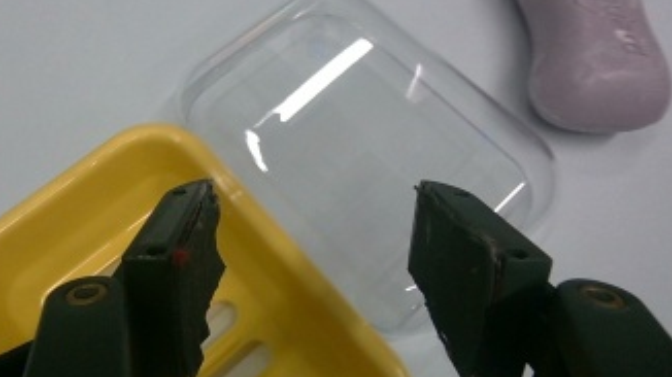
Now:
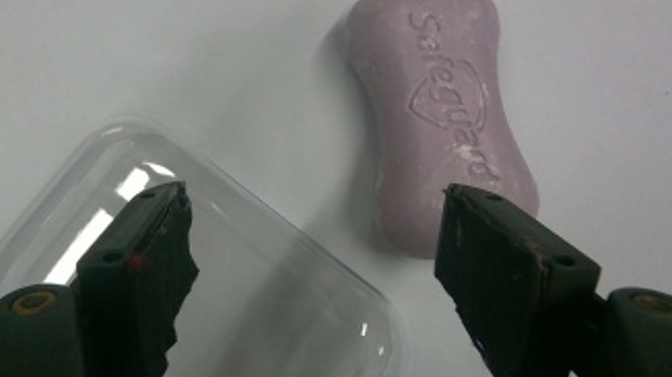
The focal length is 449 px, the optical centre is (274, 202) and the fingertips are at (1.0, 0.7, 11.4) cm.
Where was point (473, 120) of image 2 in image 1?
[626, 15]
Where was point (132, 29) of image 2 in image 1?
out of view
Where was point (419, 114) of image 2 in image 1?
[583, 5]
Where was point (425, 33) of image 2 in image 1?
out of view
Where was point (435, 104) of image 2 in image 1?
[596, 0]
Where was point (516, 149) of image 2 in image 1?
[655, 40]
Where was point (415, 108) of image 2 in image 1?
[579, 1]
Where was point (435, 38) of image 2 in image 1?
out of view
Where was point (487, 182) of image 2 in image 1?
[638, 57]
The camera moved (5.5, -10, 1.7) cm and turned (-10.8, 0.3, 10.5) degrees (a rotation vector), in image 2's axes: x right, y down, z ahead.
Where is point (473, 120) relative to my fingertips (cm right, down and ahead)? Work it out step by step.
Same point in image 1: (626, 15)
Lens distortion: small
Without the rotation = (626, 15) rotated by (10.8, -0.3, -10.5) degrees = (612, -164)
Disparity in y = -164 - 120 = -284 px
Pixels from centre = -164 - 202 = -366 px
Depth = (focal length × move down - pixels from centre × move ahead) / disparity = (449 × (-10) - (-366) × 1.7) / (-284) = (-4490 - (-622.2)) / (-284) = -3867.8 / (-284) = 13.6 cm
Right of the camera = (x - centre x) × depth / focal length = (473 - 274) × 13.6 / 449 = 6.0 cm
Down from the camera = (y - centre y) × depth / focal length = (120 - 202) × 13.6 / 449 = -2.5 cm
From the fingertips = (right, down, depth) - fingertips = (6.0, -2.5, 13.6) - (1.0, 0.7, 11.4) = (5.0, -3.2, 2.2) cm
Between the fingers? no
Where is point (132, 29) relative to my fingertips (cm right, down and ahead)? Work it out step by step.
Same point in image 1: out of view, so can't triangulate
Depth ≈ 17.8 cm
Right of the camera = (x - centre x) × depth / focal length = (132 - 274) × 17.8 / 449 = -5.6 cm
Down from the camera = (y - centre y) × depth / focal length = (29 - 202) × 17.8 / 449 = -6.9 cm
From the fingertips = (right, down, depth) - fingertips = (-5.6, -6.9, 17.8) - (1.0, 0.7, 11.4) = (-6.6, -7.6, 6.4) cm
Between the fingers? no
